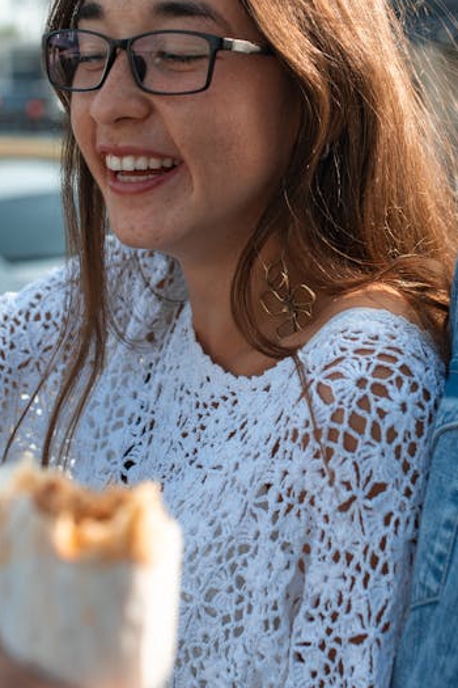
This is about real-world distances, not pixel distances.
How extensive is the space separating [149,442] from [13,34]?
74.5m

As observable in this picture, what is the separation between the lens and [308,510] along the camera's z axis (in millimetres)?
1713

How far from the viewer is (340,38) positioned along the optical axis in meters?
2.09

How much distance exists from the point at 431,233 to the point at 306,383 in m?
0.55

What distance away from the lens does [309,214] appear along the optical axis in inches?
82.2

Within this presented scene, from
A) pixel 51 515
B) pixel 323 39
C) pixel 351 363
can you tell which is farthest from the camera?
pixel 323 39

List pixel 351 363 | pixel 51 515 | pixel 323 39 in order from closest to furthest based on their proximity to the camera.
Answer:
pixel 51 515, pixel 351 363, pixel 323 39

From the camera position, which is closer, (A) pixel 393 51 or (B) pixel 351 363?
(B) pixel 351 363

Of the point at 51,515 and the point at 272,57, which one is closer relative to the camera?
the point at 51,515

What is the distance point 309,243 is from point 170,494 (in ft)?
1.50

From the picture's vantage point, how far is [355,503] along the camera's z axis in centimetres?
164

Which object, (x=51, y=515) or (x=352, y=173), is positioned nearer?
(x=51, y=515)

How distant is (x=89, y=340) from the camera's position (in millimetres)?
2362

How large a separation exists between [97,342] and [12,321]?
0.76 feet

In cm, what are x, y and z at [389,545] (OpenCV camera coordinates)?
(20, 25, 160)

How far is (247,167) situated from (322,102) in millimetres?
158

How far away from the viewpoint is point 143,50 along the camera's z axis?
2014 millimetres

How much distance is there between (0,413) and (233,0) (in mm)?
913

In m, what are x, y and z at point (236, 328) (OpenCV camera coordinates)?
(0.01, -0.03, 2.13)

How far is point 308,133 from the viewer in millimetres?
2086

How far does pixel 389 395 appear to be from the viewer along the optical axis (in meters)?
1.69

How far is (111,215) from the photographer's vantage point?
2.10 metres

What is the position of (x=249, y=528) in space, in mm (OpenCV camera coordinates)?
(27, 250, 1767)
